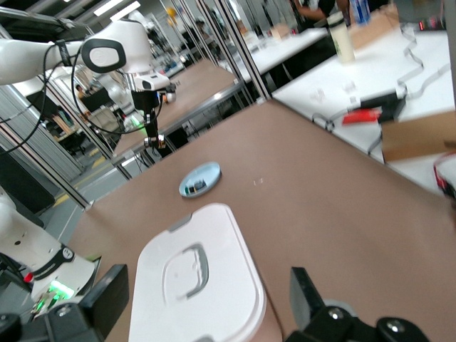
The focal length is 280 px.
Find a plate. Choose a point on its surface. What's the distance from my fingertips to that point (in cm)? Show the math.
Where the fingertips would meet: at (211, 272), depth ~ 16.4 cm
Plate: at (208, 172), depth ~ 106.5 cm
Ahead = object depth - fingertip depth = 106.5 - 16.4 = 90.1 cm
Right of the fingertips ~ -7.1 cm
Down from the fingertips ~ -5.7 cm
Total distance = sqrt(ahead**2 + right**2 + down**2) = sqrt(90.1**2 + (-7.1)**2 + (-5.7)**2) = 90.6 cm
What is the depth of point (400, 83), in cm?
93.0
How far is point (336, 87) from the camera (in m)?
1.151
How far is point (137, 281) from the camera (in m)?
0.534
